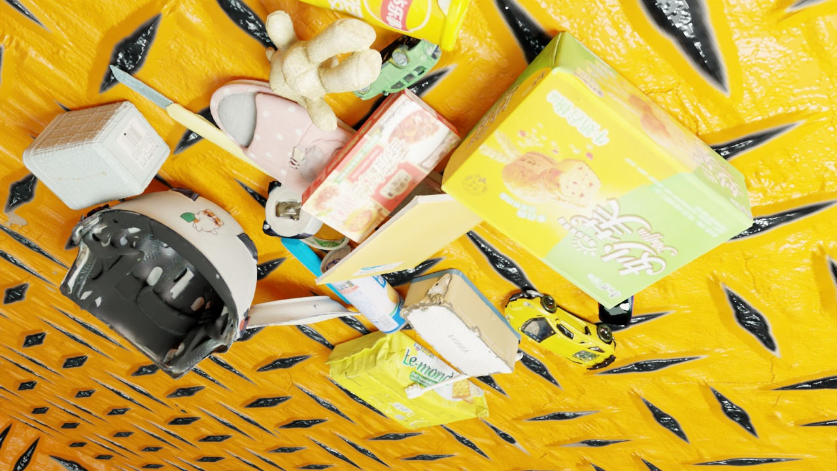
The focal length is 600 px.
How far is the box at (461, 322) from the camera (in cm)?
79.5
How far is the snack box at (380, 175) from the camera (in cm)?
57.4
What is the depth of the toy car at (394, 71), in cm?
51.5
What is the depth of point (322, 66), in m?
0.464
